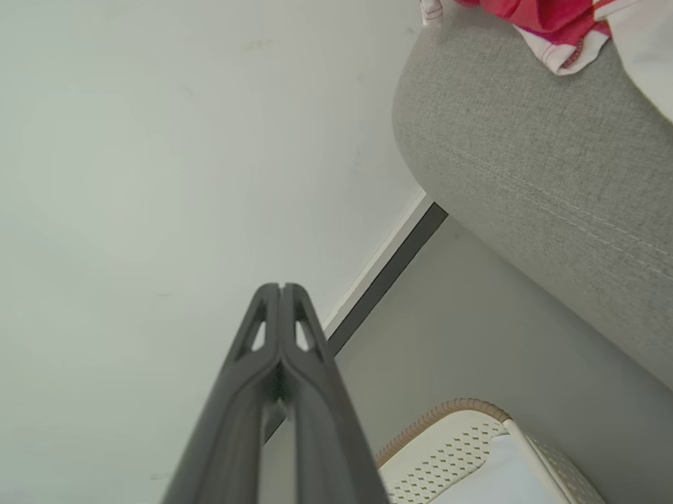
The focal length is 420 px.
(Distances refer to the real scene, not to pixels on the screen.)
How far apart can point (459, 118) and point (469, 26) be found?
2.73 inches

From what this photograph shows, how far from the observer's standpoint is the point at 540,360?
53.9 centimetres

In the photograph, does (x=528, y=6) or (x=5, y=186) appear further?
(x=5, y=186)

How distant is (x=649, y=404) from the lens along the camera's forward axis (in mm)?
431

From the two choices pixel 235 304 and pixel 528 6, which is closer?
pixel 528 6

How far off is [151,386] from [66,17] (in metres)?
0.638

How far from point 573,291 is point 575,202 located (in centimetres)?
5.7

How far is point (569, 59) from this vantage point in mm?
220

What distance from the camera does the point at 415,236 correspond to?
780mm

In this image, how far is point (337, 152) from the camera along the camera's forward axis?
2.208 ft

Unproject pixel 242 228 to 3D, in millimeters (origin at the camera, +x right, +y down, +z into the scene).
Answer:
(-157, -40, 686)

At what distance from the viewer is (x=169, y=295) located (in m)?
0.705

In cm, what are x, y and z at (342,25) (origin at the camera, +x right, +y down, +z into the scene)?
(0.7, -31.2, 58.9)

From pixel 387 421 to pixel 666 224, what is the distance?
1.951ft

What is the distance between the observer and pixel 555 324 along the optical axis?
1.788 feet

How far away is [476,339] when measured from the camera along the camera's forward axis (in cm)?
62.6

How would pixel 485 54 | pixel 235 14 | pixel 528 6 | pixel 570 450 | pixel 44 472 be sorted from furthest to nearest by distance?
1. pixel 44 472
2. pixel 235 14
3. pixel 570 450
4. pixel 485 54
5. pixel 528 6

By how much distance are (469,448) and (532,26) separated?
0.420 meters

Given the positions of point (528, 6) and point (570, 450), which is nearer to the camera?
point (528, 6)

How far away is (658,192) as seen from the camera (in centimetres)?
18.0

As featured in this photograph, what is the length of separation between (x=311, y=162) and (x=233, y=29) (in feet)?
0.711

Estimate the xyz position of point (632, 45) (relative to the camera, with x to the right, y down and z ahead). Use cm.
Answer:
(11.5, -8.1, 17.6)

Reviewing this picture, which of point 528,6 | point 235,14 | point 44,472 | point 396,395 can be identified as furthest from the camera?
point 44,472
